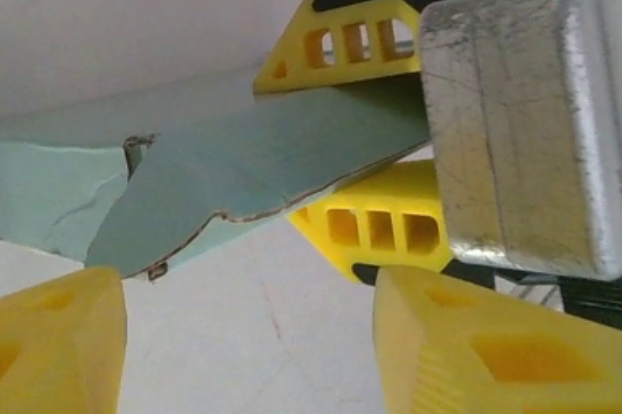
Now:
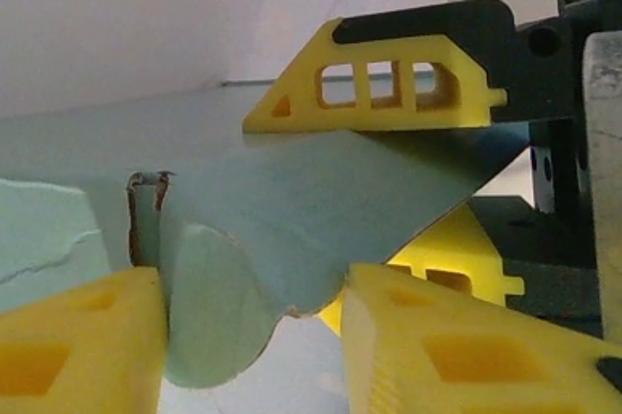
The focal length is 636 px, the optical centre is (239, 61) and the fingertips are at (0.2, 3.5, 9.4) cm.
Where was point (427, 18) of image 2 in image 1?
out of view
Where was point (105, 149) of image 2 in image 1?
[151, 117]
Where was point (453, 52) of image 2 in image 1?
[403, 9]
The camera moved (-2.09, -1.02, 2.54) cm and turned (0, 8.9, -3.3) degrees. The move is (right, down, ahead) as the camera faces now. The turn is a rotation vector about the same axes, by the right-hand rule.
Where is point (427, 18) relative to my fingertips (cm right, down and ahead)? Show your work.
Same point in image 1: out of view, so can't triangulate
Estimated depth ≈ 13.5 cm
Right of the camera = (x − centre x) × depth / focal length = (427 − 239) × 13.5 / 636 = 4.0 cm
Down from the camera = (y − centre y) × depth / focal length = (18 − 61) × 13.5 / 636 = -0.9 cm
Offset = (right, down, depth) − fingertips = (4.0, -0.9, 13.5) − (0.2, 3.5, 9.4) = (3.8, -4.4, 4.1) cm
Between the fingers? no
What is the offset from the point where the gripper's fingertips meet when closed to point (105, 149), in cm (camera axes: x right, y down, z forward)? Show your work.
Same point in image 1: (151, 117)
Lens distortion: small
Without the rotation = (151, 117) rotated by (0, -8.9, 3.3) degrees = (44, 111)
Shift in x = 44 − 105 = -61 px
Pixels from centre = 44 − 239 = -195 px
Depth = (focal length × move right − pixels from centre × move ahead) / shift = (636 × (-2.09) − (-195) × 2.54) / (-61) = (-1329.24 − (-495.3)) / (-61) = -833.94 / (-61) = 13.7 cm
Right of the camera = (x − centre x) × depth / focal length = (105 − 239) × 13.7 / 636 = -2.9 cm
Down from the camera = (y − centre y) × depth / focal length = (149 − 61) × 13.7 / 636 = 1.9 cm
Offset = (right, down, depth) − fingertips = (-2.9, 1.9, 13.7) − (0.2, 3.5, 9.4) = (-3.1, -1.6, 4.3) cm
Between the fingers? no
